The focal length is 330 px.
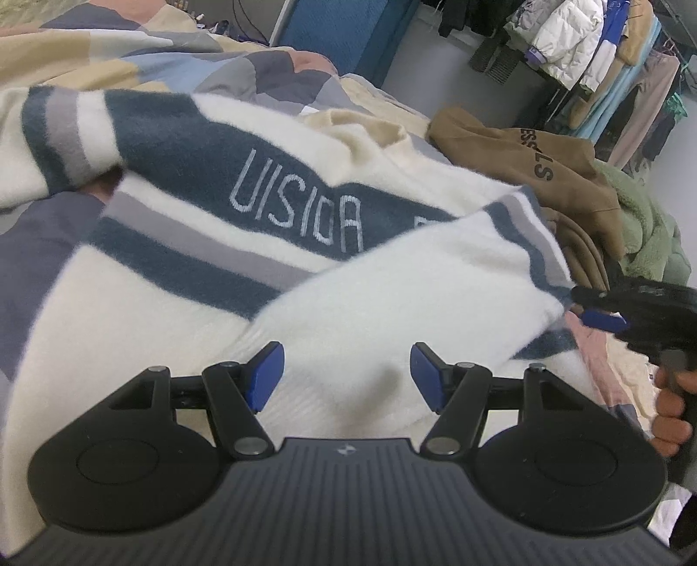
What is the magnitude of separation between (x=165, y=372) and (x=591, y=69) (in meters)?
1.663

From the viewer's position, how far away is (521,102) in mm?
1868

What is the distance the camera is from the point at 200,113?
0.823 ft

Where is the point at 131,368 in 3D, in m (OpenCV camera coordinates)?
(-0.111, 0.049, 0.133)

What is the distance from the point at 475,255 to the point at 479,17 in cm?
141.9

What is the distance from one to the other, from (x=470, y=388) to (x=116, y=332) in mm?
169

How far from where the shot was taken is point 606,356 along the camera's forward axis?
0.382m

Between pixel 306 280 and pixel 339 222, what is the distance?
9.1cm

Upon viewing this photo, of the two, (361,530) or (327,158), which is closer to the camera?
(361,530)

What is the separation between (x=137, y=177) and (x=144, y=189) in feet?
0.055

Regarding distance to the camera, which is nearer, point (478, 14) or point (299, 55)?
point (299, 55)

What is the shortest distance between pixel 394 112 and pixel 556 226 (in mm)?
460

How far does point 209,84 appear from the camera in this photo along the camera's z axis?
1.359ft

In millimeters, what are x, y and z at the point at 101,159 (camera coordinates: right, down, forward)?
(-201, -92, 193)

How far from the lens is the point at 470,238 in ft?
0.998

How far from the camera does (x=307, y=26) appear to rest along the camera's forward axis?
114.3cm

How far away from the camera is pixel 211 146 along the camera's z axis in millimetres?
242

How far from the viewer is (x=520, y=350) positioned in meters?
0.260

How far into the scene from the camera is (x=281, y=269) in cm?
23.4

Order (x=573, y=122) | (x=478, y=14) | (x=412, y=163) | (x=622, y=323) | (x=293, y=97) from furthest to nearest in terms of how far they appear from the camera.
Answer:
(x=573, y=122) → (x=478, y=14) → (x=293, y=97) → (x=412, y=163) → (x=622, y=323)

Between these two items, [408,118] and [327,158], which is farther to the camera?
[408,118]

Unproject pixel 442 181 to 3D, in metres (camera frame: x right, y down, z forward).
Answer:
(0.125, -0.123, 0.412)

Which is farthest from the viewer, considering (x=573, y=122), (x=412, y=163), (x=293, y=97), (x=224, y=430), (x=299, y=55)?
(x=573, y=122)
